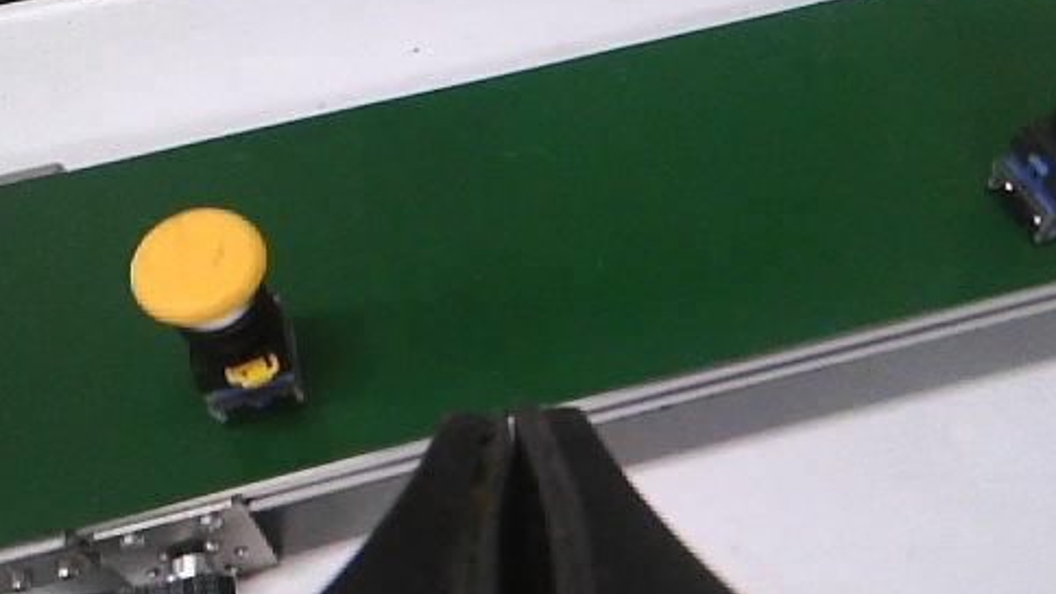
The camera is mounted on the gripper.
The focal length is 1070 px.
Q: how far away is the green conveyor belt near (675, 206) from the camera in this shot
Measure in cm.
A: ~39.1 centimeters
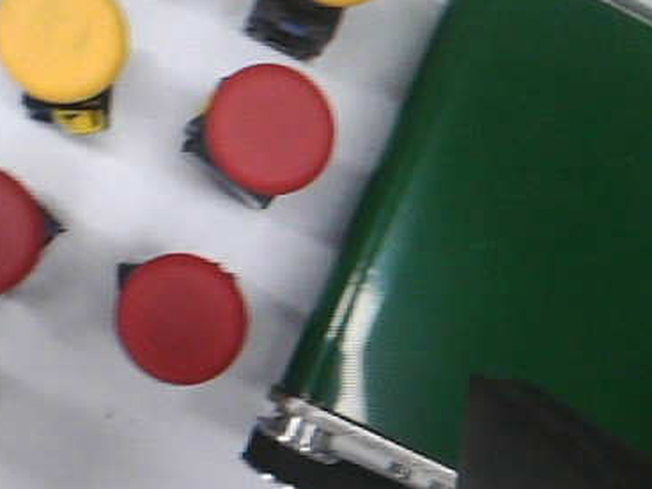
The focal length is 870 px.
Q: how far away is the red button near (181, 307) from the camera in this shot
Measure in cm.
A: ~24.6 centimeters
